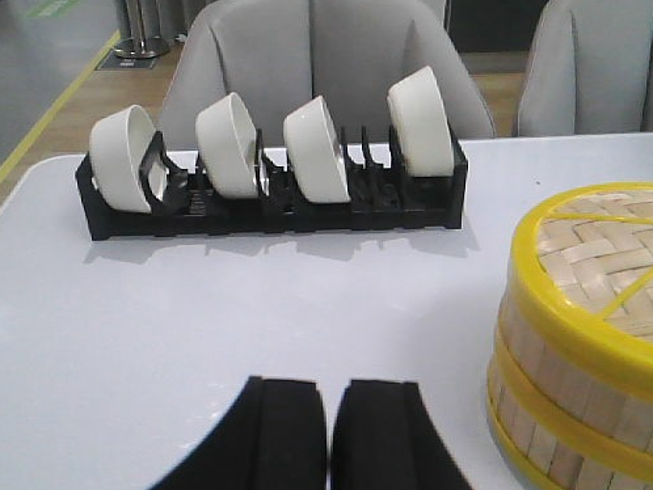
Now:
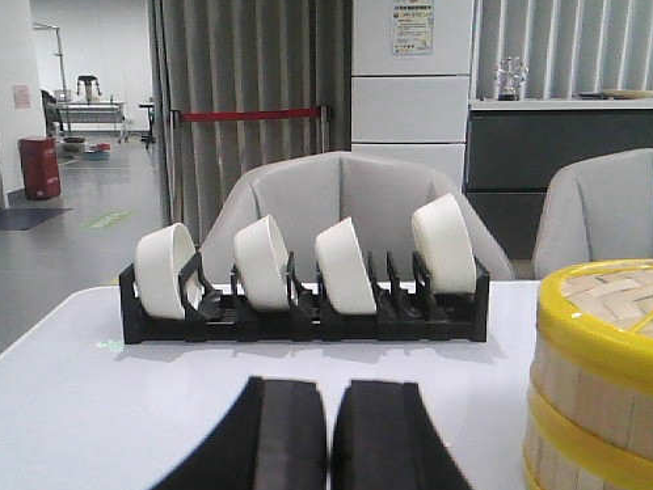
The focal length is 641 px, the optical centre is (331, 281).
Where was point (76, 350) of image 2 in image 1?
[43, 249]
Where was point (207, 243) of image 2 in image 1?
[167, 103]
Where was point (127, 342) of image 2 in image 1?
[95, 238]
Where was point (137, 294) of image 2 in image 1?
[97, 188]
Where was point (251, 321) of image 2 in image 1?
[221, 214]
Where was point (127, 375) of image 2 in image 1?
[99, 282]
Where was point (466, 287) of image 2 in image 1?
[443, 172]
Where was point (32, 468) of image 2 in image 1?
[17, 404]
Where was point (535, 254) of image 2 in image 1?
[520, 96]
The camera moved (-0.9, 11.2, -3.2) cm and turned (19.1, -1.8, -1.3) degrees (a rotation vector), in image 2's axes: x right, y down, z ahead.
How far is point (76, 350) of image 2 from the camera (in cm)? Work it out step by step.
In image 1: (43, 249)
Lens distortion: small
Corrected for the turn = (43, 249) rotated by (-19.1, 1.8, 1.3) degrees = (55, 460)
Disparity in y = 460 − 350 = 110 px
Pixels from centre = 460 − 281 = 179 px
Depth = (focal length × move down − pixels from centre × move ahead) ÷ disparity = (641 × 11.2 − 179 × (-3.2)) ÷ 110 = (7179.2 − (-572.8)) ÷ 110 = 7752 ÷ 110 = 70.5 cm
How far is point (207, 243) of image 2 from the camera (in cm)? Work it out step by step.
In image 1: (167, 103)
Lens distortion: small
Corrected for the turn = (167, 103) rotated by (-19.1, 1.8, 1.3) degrees = (195, 318)
Disparity in y = 318 − 243 = 75 px
Pixels from centre = 318 − 281 = 37 px
Depth = (focal length × move down − pixels from centre × move ahead) ÷ disparity = (641 × 11.2 − 37 × (-3.2)) ÷ 75 = (7179.2 − (-118.4)) ÷ 75 = 7297.6 ÷ 75 = 97.3 cm
